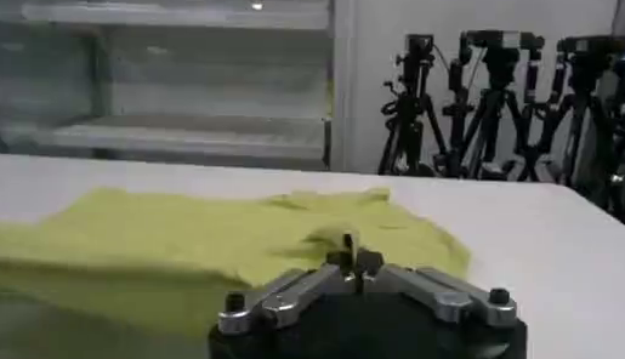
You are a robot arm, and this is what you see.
| the point at (521,118) depth estimate | 1.28 m |
| distance from the point at (549,341) to the point at (192,80) | 1.51 m |
| the point at (549,341)/the point at (590,260) closer to camera | The point at (549,341) |
| the point at (458,72) range from camera | 1.19 m |
| further back: the point at (589,127) or the point at (192,80) | The point at (192,80) |
| direct distance the point at (458,72)–the point at (589,127) | 0.49 m |
| the point at (78,152) z-depth | 1.54 m |
| 3D distance between the point at (521,118) and the point at (590,260) | 0.96 m |
